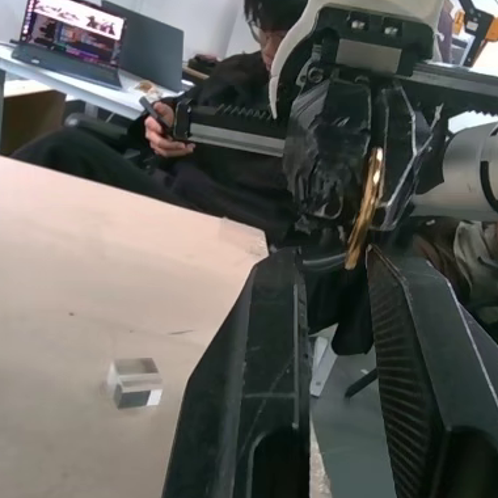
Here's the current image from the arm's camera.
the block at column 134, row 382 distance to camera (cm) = 33.8
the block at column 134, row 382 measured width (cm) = 3.4
